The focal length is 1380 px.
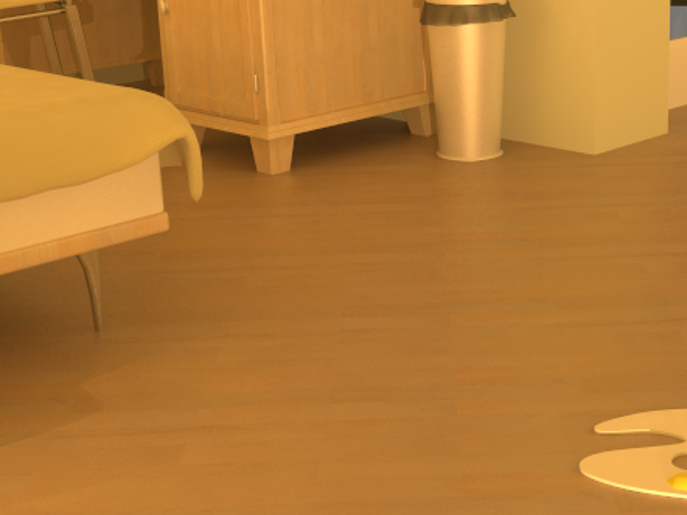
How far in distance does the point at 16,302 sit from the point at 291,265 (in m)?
0.54

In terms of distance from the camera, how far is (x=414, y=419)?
209 centimetres

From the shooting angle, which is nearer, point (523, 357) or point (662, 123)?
point (523, 357)

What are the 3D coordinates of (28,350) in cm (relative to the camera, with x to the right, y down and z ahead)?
(-54, 16, 246)

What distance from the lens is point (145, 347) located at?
244cm

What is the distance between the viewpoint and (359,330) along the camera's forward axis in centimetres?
247

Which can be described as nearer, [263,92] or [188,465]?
[188,465]

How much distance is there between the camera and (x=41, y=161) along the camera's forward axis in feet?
7.45

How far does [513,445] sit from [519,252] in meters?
0.93

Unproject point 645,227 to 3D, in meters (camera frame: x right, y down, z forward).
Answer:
(0.66, -0.06, 2.98)

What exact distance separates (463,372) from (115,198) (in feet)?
2.24

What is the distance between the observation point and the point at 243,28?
352cm

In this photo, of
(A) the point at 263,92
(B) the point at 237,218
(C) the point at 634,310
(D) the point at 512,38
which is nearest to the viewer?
(C) the point at 634,310

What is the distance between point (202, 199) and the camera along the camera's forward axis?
3.39m

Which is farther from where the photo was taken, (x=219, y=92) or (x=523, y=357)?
(x=219, y=92)

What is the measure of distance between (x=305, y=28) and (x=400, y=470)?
1.90 metres

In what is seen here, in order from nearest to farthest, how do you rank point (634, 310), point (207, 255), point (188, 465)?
point (188, 465) → point (634, 310) → point (207, 255)

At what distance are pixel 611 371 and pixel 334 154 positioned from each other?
169cm

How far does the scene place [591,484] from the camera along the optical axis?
1.85m

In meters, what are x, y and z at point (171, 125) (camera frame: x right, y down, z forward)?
(-0.29, -0.22, 2.38)

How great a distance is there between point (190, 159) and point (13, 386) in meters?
0.48

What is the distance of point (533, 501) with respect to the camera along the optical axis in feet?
5.96

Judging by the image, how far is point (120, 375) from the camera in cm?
233
